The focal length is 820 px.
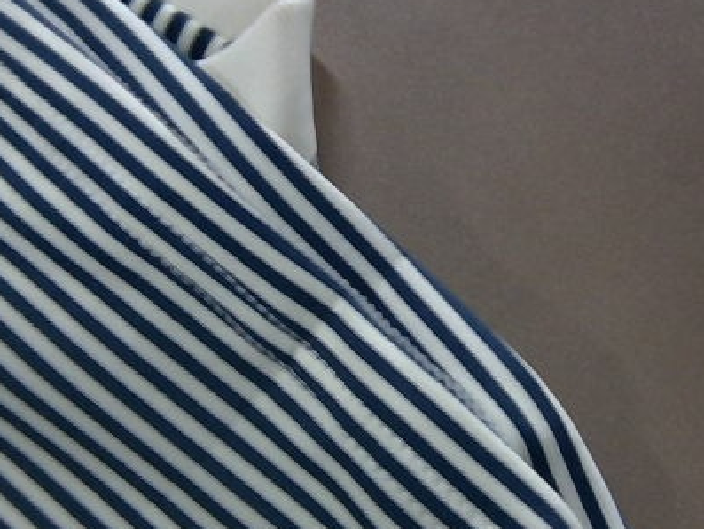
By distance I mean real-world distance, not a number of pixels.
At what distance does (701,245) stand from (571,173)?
0.03 metres

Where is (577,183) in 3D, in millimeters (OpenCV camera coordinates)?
(51, -18, 182)

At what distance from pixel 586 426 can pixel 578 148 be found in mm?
62

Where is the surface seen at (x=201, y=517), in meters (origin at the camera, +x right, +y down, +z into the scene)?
(-0.029, 0.049, 0.159)

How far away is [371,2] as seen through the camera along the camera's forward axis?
0.20 m

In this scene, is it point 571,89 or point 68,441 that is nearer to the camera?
point 68,441

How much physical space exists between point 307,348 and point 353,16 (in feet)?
0.27

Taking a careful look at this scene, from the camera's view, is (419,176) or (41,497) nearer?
(41,497)

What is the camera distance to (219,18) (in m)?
0.18

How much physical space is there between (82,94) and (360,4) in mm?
67

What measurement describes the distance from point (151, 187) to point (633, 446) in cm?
11.3

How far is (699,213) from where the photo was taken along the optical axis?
17.9cm

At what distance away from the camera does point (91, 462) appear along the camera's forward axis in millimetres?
164

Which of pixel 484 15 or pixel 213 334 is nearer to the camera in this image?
pixel 213 334

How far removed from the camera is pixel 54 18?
185 mm

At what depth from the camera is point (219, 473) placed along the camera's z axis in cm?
16.0

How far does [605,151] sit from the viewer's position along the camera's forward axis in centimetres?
18.3

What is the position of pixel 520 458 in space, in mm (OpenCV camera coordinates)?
(32, 36, 151)

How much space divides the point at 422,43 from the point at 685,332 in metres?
0.09

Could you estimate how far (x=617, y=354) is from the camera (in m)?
0.17

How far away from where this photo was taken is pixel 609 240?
0.585 feet
